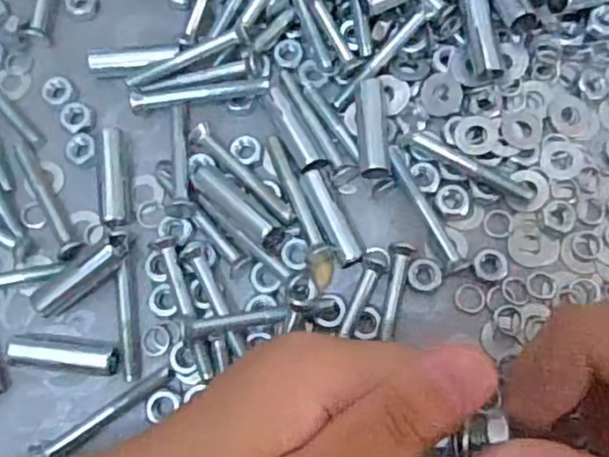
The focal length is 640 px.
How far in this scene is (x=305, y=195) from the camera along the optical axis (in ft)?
0.813

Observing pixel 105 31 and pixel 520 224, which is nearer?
pixel 520 224

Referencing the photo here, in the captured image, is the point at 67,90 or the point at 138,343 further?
the point at 67,90

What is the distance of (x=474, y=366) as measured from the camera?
0.508ft

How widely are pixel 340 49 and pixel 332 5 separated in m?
0.020

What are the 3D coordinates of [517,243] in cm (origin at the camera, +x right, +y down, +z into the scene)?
(8.3, 0.6, 24.8)

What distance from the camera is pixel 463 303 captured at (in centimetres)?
24.3

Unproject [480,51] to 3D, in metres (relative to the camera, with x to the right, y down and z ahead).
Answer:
(0.068, -0.068, 0.248)

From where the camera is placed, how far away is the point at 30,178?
0.257 meters

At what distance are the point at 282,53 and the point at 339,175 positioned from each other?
0.199 ft

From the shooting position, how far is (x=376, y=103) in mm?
251

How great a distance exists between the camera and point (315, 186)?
24.9 centimetres

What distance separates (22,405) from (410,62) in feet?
0.660

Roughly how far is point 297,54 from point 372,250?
90 millimetres

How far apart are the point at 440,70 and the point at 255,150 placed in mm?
81

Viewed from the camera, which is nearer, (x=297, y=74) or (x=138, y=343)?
(x=138, y=343)

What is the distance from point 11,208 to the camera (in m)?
0.256

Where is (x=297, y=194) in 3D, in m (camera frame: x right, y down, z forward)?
(-0.003, -0.013, 0.248)

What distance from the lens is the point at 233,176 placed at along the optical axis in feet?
0.826

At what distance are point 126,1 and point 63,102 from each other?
0.055m

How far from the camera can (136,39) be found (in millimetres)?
284
